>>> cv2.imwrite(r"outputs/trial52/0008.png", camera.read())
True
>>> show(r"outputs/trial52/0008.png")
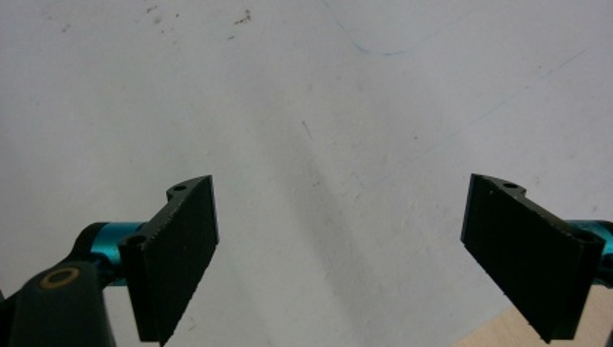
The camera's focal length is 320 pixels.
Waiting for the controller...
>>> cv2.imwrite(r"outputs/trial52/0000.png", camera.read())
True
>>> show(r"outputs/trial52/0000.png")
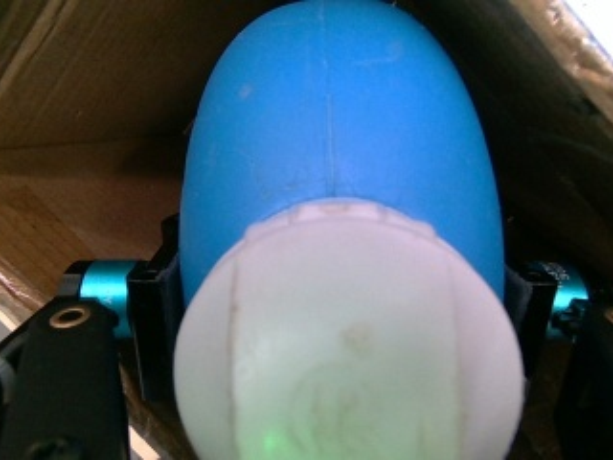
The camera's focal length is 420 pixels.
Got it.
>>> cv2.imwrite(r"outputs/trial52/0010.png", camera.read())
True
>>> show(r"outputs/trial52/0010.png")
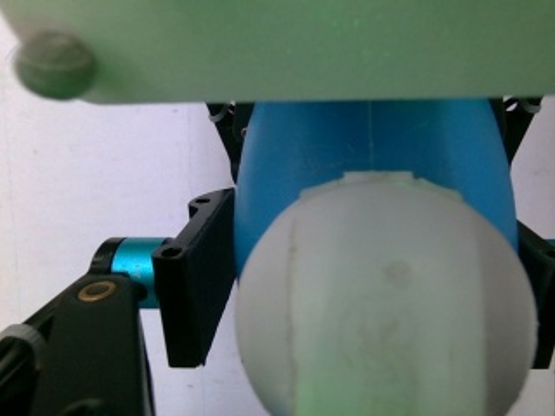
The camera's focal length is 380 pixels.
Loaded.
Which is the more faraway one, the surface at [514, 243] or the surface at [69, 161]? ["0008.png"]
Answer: I think the surface at [69, 161].
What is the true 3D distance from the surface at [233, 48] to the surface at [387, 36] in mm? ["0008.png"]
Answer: Best guess: 117mm.
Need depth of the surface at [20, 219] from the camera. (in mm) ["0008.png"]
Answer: 220mm from the camera.
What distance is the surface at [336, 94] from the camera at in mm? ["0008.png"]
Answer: The camera is 232mm from the surface at [336, 94].
